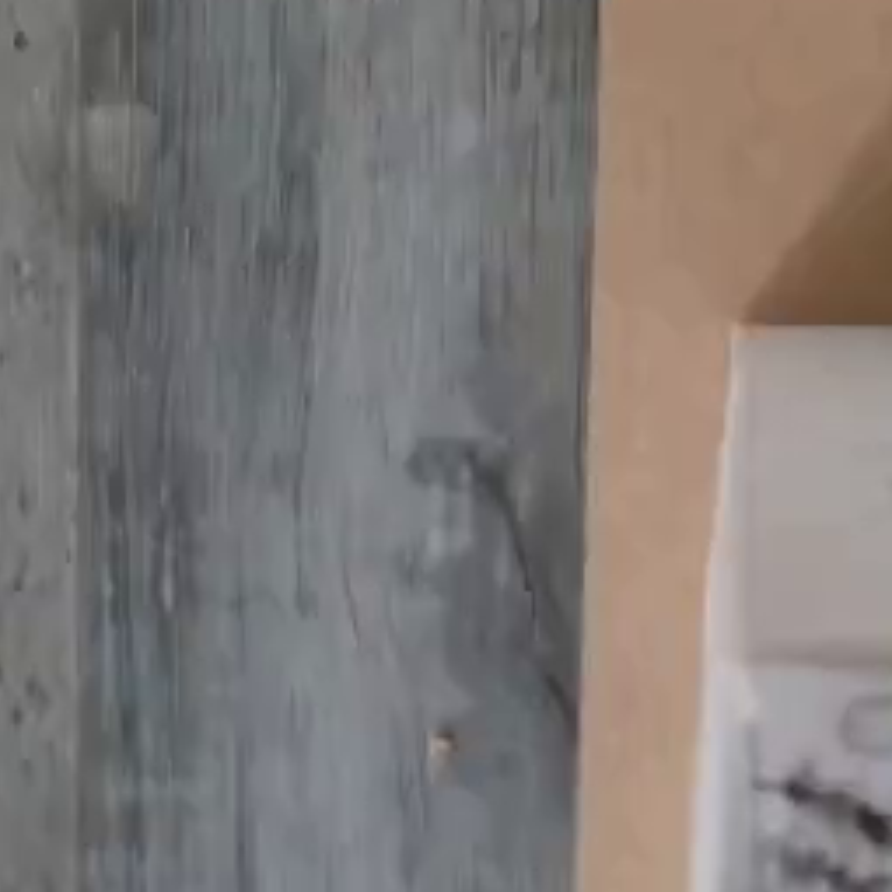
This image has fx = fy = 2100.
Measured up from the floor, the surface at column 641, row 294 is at 0.07 meters.
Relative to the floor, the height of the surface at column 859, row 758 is 0.26 meters.
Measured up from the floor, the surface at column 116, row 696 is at 0.00 meters.
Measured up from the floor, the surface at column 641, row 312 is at 0.07 meters.
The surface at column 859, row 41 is 0.07 meters above the floor.
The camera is 0.37 meters above the floor.
